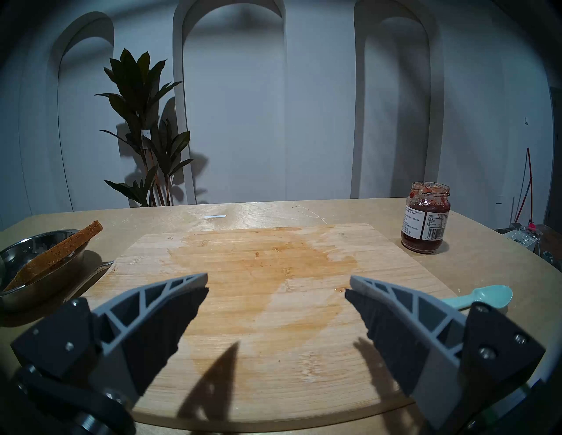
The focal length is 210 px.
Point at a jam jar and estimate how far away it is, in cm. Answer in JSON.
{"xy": [428, 206], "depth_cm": 25.3}
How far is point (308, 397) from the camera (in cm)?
10.2
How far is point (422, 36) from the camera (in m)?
1.47
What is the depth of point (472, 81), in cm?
142.3
